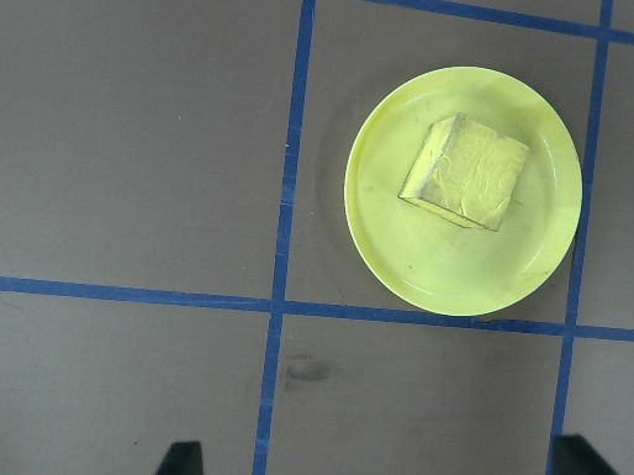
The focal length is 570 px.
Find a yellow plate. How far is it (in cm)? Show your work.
Location: (443, 267)
Opposite edges: (447, 314), (478, 68)
Span in pixels = √((478 - 447)² + (314 - 68)²) = 248 px
Real span ≈ 18.4 cm
Depth = focal length × real span / span in pixels = 570 × 18.4 / 248 = 42.3 cm
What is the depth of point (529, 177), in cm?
44.4
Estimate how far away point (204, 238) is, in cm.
41.5
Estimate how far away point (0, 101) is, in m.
0.390
